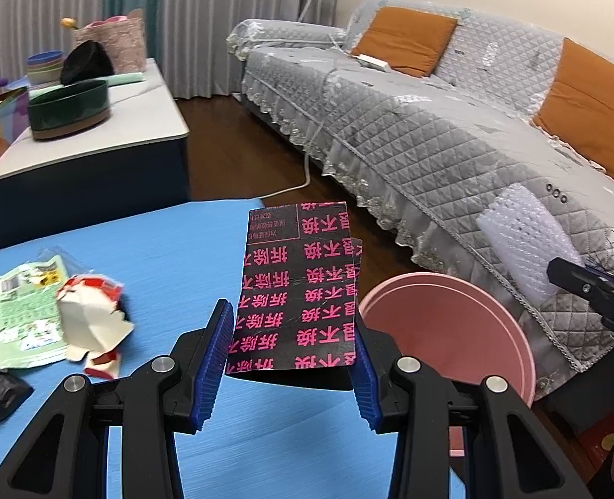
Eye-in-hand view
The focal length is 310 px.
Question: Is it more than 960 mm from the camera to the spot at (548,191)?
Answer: no

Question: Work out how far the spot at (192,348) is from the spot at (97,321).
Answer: 171 mm

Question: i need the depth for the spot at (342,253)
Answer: 127 mm

